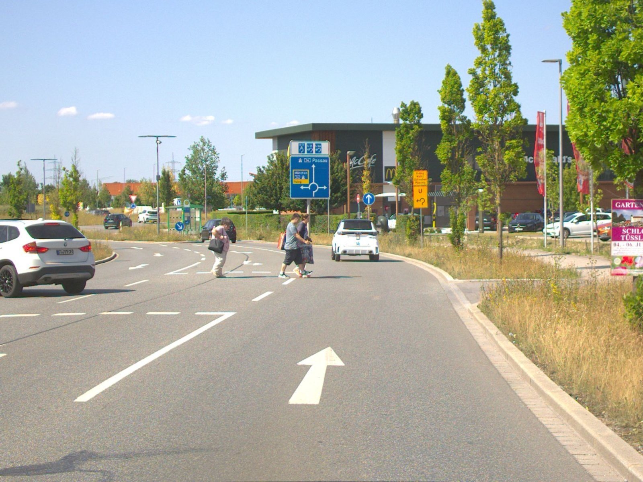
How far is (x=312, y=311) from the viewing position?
72.3 feet

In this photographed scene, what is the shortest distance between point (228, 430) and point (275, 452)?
2.98ft

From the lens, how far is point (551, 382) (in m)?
11.8

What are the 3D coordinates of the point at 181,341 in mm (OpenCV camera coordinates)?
(-1691, 1213, 16705)

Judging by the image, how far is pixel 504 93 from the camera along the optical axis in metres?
35.6

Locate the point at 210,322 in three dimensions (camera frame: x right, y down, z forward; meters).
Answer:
(-1.57, 1.15, 19.47)

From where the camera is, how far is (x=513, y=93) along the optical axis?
35729 mm

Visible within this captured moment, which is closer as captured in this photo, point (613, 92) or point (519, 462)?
point (519, 462)

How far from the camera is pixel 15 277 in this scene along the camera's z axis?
27671 millimetres

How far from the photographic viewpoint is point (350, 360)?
47.8 ft

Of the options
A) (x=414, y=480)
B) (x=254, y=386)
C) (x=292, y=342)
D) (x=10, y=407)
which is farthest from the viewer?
(x=292, y=342)

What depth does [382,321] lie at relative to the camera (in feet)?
65.2

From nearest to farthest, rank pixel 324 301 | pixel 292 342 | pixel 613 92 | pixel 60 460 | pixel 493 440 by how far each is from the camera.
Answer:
pixel 60 460, pixel 493 440, pixel 613 92, pixel 292 342, pixel 324 301

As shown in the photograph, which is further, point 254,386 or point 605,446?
point 254,386

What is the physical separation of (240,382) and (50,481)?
4756mm

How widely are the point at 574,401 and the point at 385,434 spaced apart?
70.5 inches

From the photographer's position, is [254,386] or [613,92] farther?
[613,92]

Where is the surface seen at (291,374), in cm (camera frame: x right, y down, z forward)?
(-28, 127, 1321)

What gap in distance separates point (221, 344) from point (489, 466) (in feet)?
26.1

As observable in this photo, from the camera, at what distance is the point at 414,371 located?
13.7 metres

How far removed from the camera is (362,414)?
10594 millimetres

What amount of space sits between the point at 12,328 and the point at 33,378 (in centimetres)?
606

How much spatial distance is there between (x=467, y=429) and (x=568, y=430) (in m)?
0.75
